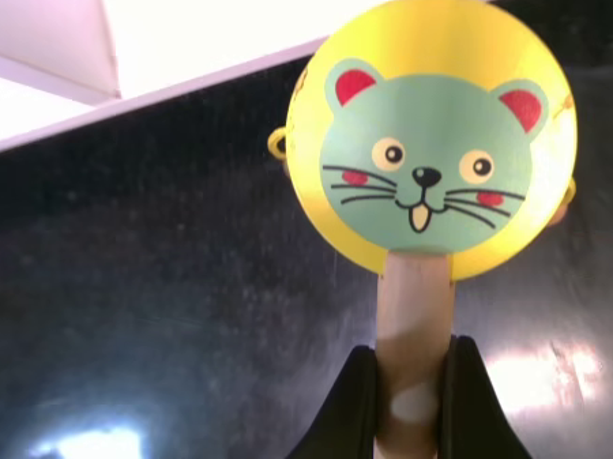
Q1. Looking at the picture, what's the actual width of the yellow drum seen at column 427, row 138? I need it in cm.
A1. It's about 5.1 centimeters across.

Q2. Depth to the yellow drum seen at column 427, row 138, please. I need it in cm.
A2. About 7.7 centimeters from the camera.

